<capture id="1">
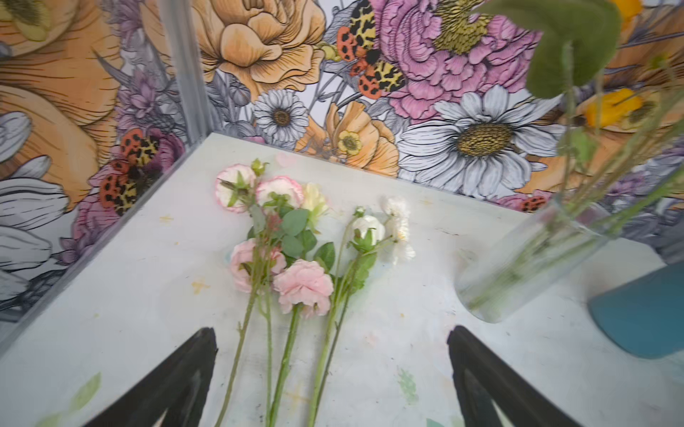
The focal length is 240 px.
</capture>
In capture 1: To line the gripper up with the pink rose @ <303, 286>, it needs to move 35 millimetres left.
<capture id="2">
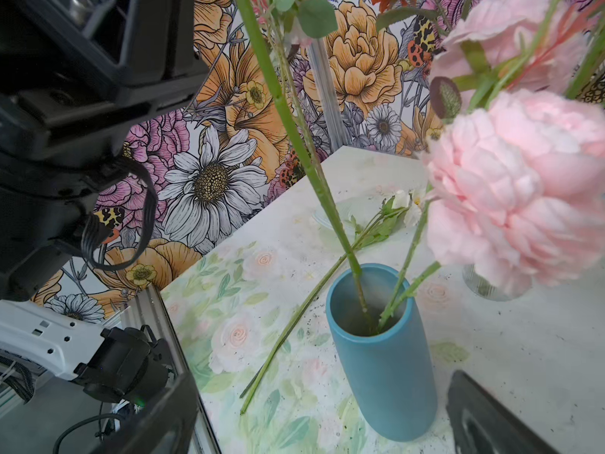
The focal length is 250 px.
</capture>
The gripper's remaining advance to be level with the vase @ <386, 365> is 73 millimetres.
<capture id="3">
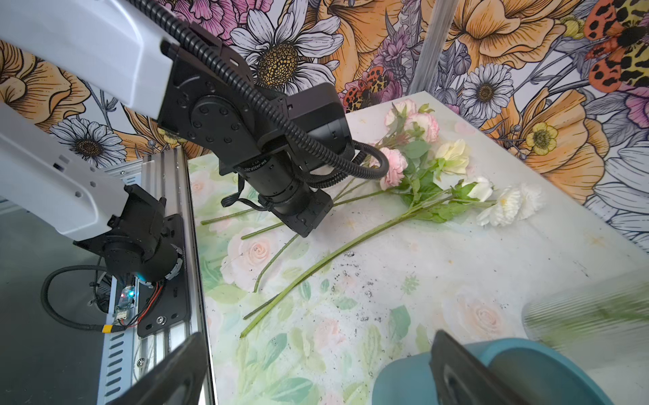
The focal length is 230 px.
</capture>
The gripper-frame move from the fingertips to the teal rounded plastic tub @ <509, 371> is 120 millimetres right, 57 millimetres down and 22 millimetres forward.
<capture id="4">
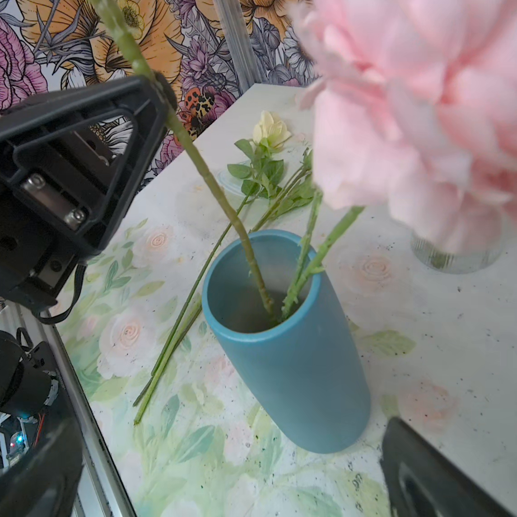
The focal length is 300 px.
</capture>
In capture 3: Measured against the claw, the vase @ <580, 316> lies right.
